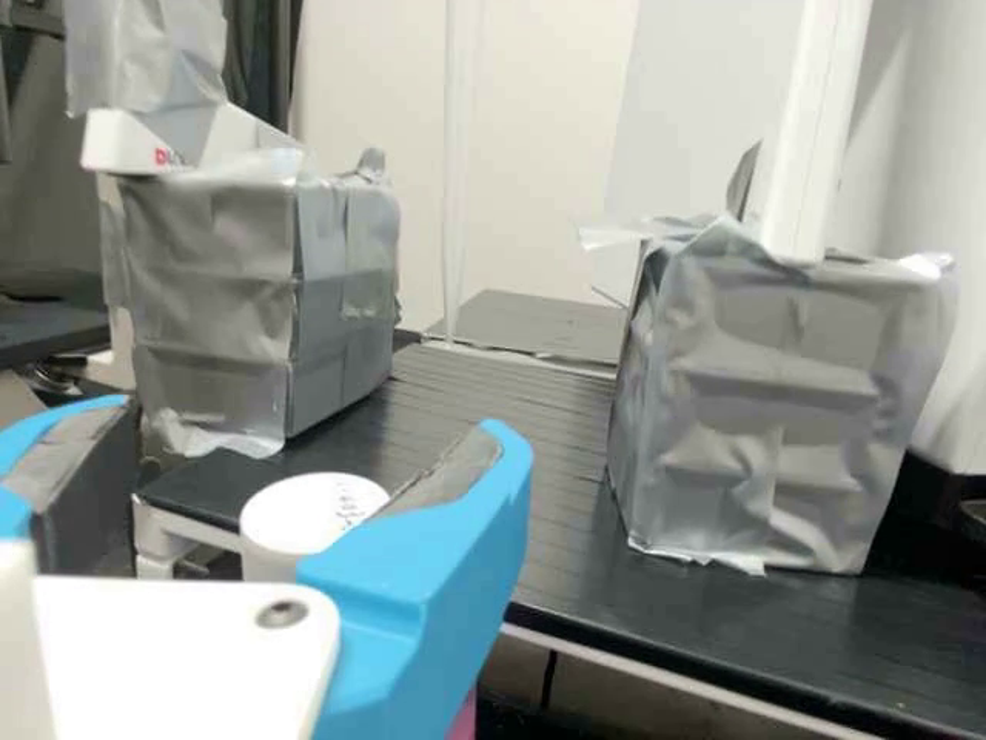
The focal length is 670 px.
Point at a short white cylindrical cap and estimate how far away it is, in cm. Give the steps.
Position in the image: (299, 515)
Opposite edges: (242, 564), (348, 475)
Size in pixels = √((348 − 242)² + (564 − 475)²) = 138 px
Actual size ≈ 3.8 cm
Depth = focal length × actual size ÷ size in pixels = 670 × 3.8 ÷ 138 = 18.4 cm
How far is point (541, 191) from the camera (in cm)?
110.6
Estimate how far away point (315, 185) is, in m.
0.291
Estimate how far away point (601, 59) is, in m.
1.031
